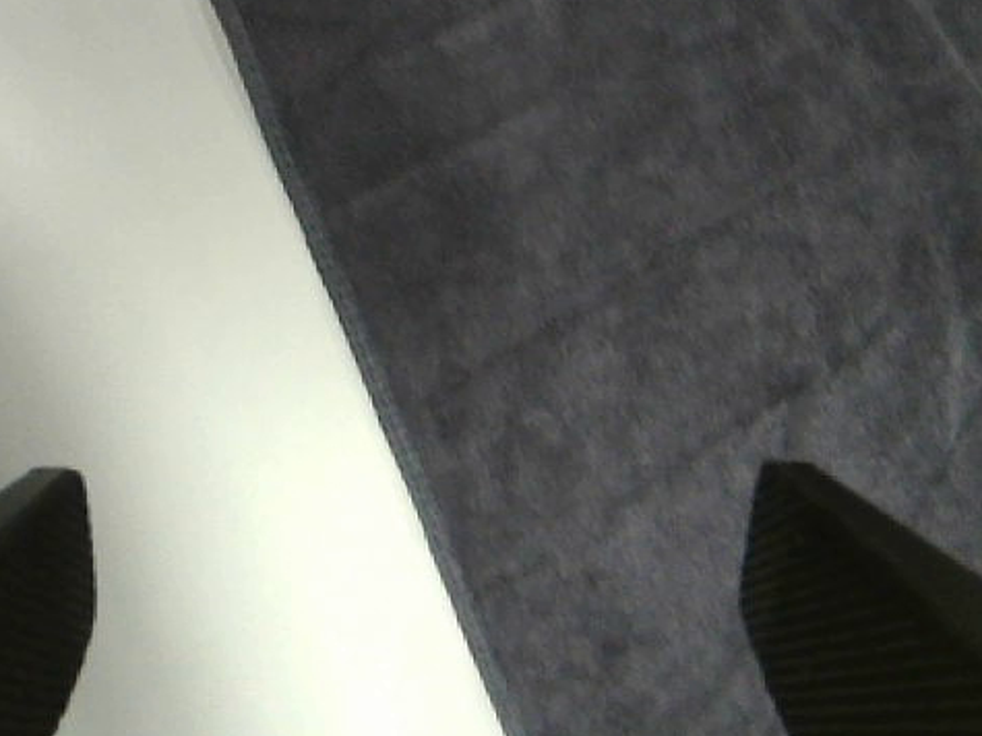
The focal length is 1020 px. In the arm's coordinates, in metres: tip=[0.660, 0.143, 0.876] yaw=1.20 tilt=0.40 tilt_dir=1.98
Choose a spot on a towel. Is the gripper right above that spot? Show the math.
Towel: pixel (693, 232)
Going straight down, the gripper lands at: (241, 345)
Error right in the picture ≈ 0.132 m
Error up in the picture ≈ 0.030 m
Picture right, in the arm's axes = (cos(yaw), sin(yaw)) = (cos(1.20), sin(1.20)) = (0.362, 0.932)
Picture up, in the arm's axes = (-sin(yaw), cos(yaw)) = (-0.932, 0.362)
Move = error right × picture right + error up × picture up = 0.132 × (0.362, 0.932) + 0.030 × (-0.932, 0.362) = (0.020, 0.134) m
Target = tip + move = (0.660, 0.143) + (0.020, 0.134) = (0.680, 0.277) m
Distance to move = √(0.020² + 0.134²) = 0.135 m
Lined up (within 0.02 m)? 0.135 ≥ 0.02, so no
